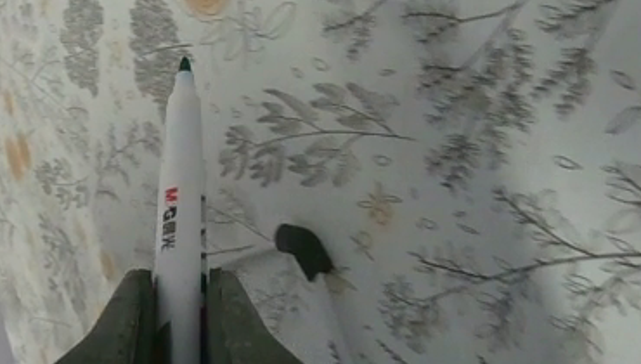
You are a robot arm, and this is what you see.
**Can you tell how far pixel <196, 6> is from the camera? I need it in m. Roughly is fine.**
0.29 m

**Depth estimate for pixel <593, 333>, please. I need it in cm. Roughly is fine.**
19 cm

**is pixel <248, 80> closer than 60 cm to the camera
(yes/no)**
Yes

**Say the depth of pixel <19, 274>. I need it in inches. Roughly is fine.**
26 in

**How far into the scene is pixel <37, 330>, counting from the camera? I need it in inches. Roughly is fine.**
26 in

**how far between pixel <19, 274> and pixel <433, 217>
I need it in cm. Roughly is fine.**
54 cm

